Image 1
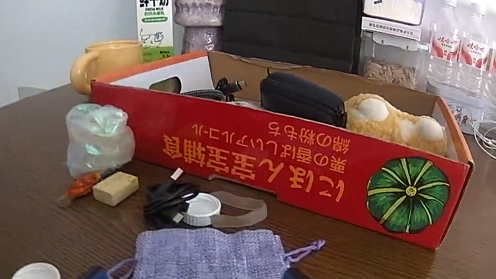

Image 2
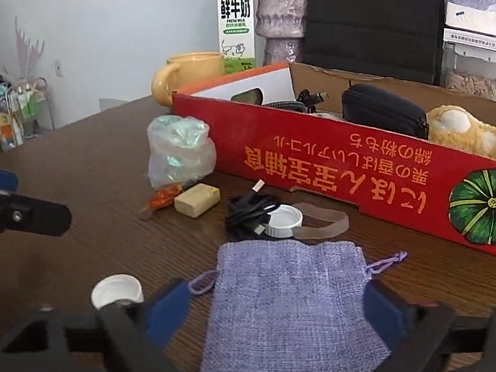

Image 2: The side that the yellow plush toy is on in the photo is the right.
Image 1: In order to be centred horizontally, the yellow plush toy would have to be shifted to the left.
